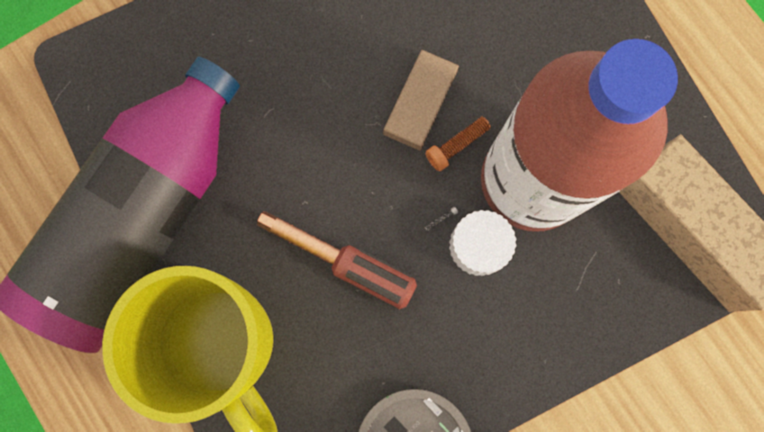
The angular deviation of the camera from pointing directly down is 10°.
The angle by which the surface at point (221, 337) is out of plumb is 90°.
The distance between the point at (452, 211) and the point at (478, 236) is 2.9 centimetres.
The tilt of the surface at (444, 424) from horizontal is 0°.
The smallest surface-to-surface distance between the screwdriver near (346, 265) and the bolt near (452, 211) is 3.1 centimetres.
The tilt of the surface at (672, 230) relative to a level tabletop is 90°.
